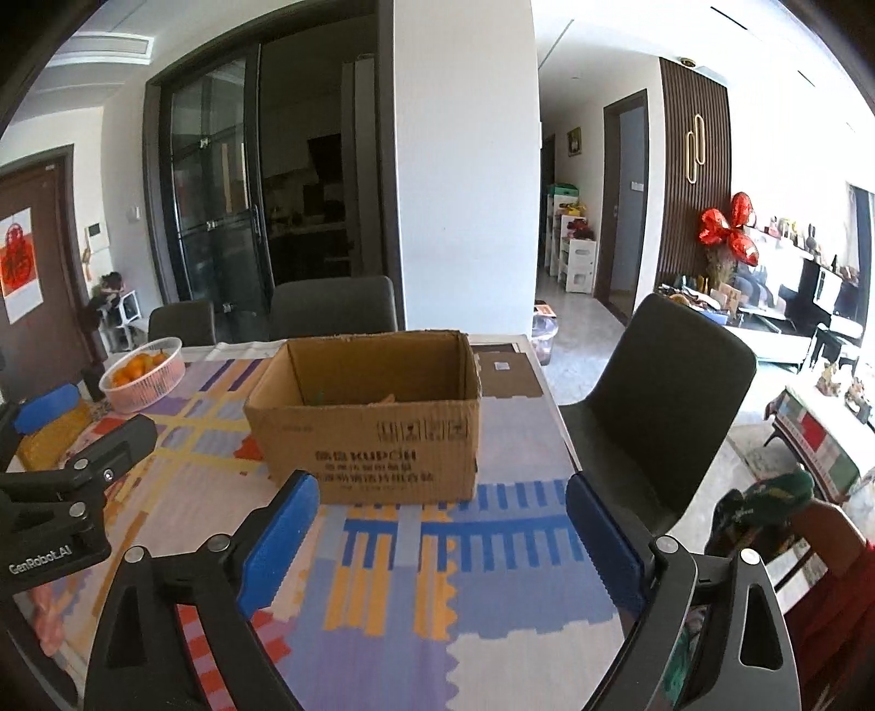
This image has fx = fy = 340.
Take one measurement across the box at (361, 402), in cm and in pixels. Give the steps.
Physical span ≈ 20.1 cm
Edge pixels: (360, 335), (364, 503)
Span in the image = √((364 − 360)² + (503 − 335)²) = 168 px
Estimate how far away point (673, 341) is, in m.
0.60
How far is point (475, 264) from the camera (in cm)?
140.7
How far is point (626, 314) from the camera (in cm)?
280.7
